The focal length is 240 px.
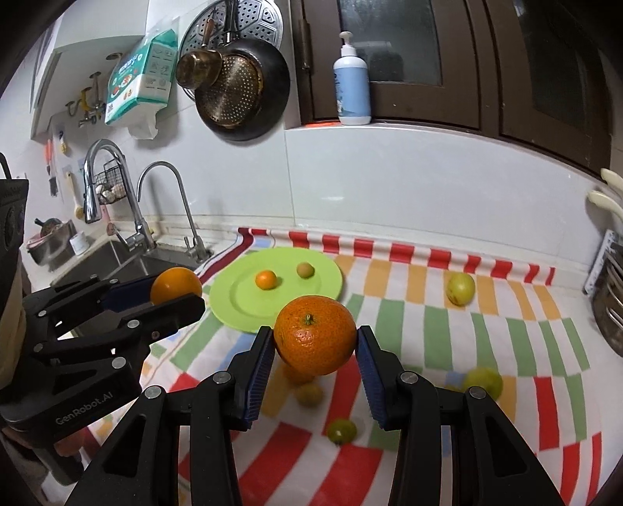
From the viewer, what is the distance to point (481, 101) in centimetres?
28.4

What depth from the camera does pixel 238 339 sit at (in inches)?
12.28

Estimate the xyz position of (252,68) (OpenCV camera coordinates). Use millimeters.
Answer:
(-108, -346, 298)

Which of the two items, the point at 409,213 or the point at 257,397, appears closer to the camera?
the point at 257,397

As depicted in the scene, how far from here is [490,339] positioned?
10.45 inches

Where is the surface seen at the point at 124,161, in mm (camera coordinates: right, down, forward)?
(-546, -306, 474)

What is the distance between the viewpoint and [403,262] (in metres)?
0.439

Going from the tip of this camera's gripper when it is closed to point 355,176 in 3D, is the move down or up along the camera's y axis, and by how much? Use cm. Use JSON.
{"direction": "up", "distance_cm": 20.2}

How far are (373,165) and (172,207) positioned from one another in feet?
1.966

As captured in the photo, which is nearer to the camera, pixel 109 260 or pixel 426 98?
pixel 426 98

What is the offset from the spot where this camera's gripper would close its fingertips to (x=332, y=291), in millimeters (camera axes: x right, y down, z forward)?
(25, 0, 233)

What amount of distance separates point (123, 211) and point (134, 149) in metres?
0.365

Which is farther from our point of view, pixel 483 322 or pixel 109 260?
pixel 109 260

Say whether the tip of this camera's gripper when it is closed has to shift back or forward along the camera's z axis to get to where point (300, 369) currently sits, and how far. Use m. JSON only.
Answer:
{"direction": "back", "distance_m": 0.022}

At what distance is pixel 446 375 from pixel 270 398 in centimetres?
20.9

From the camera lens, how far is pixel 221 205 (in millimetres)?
560

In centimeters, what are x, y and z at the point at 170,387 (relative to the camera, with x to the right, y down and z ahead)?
(-18.7, 15.5, 24.1)

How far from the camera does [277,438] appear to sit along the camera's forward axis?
0.197 meters

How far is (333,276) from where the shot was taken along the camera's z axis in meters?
0.394

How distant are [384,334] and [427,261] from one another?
0.194 meters

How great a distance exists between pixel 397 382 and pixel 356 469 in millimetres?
175

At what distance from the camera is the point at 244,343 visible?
1.010 feet

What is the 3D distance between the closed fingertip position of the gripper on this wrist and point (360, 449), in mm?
155

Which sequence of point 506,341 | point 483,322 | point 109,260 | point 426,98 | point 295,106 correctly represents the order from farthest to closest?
point 109,260
point 295,106
point 426,98
point 483,322
point 506,341

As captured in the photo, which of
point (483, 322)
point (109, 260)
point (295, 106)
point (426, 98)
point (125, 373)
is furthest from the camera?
point (109, 260)

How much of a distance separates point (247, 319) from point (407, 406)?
29.7cm

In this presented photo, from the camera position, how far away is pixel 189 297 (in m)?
0.125
